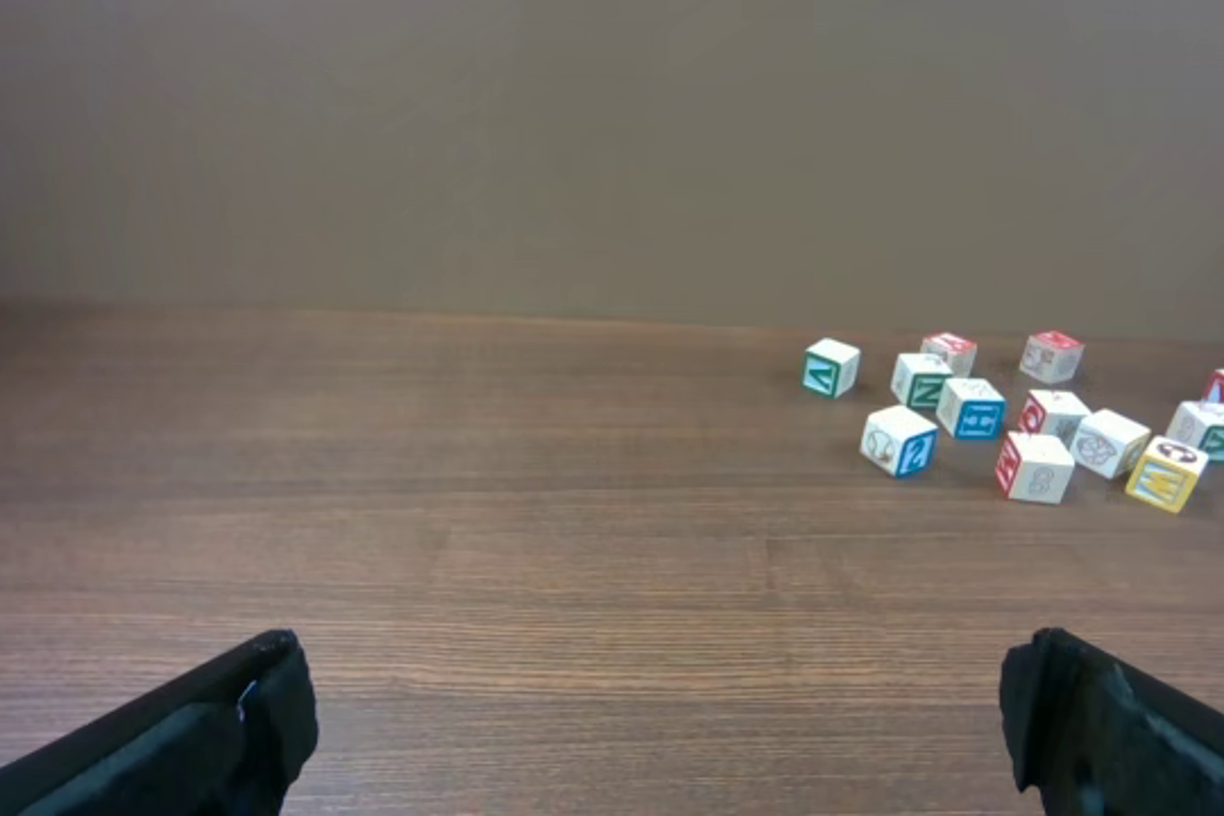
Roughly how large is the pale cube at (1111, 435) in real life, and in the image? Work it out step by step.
Actual span ≈ 3.8 cm
Edges: (1095, 469), (1122, 415)
Span in the image = √((1122 − 1095)² + (469 − 415)²) = 60 px
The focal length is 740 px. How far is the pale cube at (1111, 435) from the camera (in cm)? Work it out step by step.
Depth = focal length × actual span / span in the image = 740 × 3.8 / 60 = 46.9 cm
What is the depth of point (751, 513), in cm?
40.4
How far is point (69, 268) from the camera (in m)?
0.593
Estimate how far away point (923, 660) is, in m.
0.321
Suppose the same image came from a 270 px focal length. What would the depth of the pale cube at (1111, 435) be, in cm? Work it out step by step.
Depth = focal length × actual span / span in the image = 270 × 3.8 / 60 = 17.1 cm
